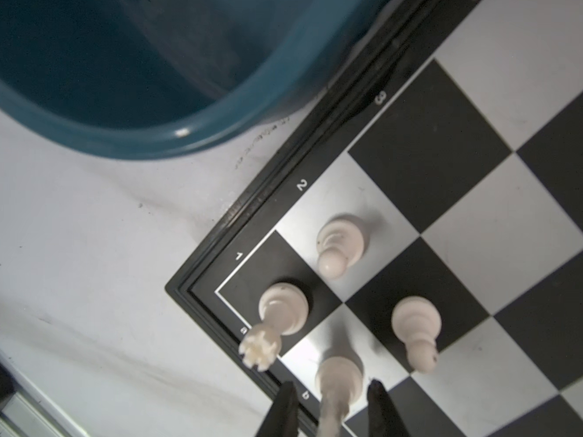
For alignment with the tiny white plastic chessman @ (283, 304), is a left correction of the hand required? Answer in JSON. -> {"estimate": true}
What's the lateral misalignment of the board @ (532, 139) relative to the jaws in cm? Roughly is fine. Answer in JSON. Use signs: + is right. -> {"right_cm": 6}
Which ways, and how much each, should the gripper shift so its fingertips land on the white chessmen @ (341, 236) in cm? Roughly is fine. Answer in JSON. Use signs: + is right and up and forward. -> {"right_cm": 0, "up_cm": 4, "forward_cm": 2}
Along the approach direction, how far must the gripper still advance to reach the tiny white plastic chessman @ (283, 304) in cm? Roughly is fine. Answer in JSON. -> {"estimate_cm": 2}
